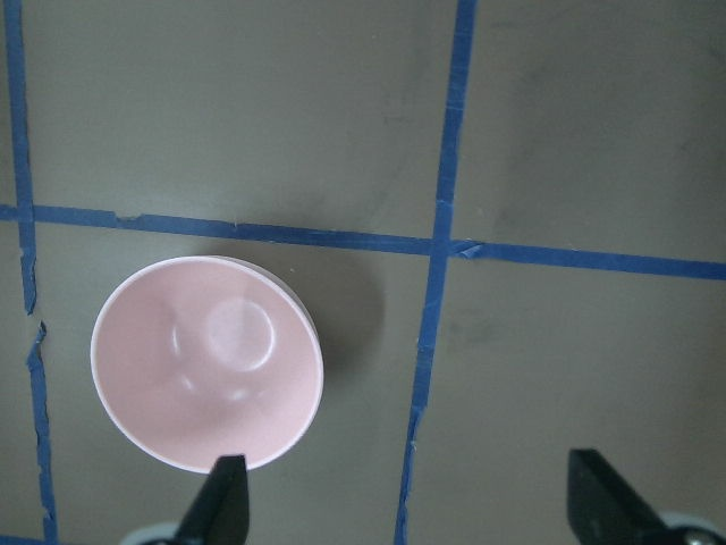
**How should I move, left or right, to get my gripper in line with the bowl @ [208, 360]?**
left

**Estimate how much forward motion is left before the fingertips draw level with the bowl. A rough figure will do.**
0.16 m

